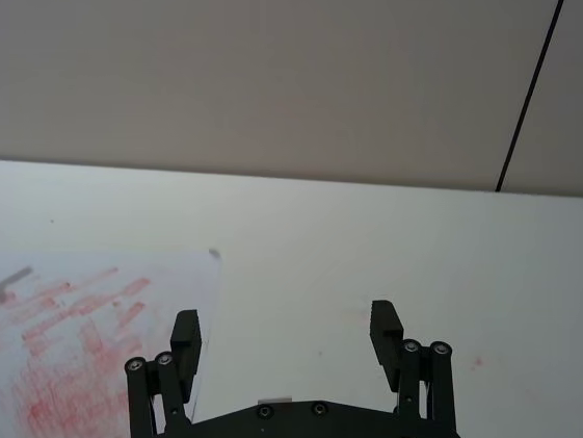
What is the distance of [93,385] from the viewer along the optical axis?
255 mm

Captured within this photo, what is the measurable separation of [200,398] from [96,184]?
282 mm

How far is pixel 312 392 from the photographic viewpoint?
0.850ft

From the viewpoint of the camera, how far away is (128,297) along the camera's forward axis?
313 millimetres

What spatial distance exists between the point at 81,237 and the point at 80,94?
159mm

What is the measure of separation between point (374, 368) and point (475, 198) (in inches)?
9.85

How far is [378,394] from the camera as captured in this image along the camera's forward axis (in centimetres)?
26.1

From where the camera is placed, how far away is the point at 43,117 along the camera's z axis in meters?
0.44

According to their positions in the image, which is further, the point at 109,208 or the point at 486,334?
the point at 109,208

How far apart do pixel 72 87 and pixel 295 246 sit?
28.6 centimetres

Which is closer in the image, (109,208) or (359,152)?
(109,208)

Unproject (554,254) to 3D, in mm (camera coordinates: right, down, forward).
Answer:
(234, 32, 370)

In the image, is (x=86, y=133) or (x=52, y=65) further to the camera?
(x=86, y=133)

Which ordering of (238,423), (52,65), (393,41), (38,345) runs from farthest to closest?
1. (52,65)
2. (393,41)
3. (38,345)
4. (238,423)

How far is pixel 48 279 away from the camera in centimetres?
32.4

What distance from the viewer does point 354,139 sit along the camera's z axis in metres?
0.43

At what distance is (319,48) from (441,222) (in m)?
0.20

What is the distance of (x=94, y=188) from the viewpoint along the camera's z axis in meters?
0.43

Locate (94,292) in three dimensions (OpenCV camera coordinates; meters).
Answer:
(-0.155, 0.058, 0.314)

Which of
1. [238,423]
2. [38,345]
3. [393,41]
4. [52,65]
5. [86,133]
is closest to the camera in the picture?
[238,423]

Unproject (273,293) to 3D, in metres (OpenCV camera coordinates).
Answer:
(-0.014, 0.059, 0.323)

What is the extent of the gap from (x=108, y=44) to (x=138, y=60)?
0.104ft

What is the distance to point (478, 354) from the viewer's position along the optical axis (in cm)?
28.7
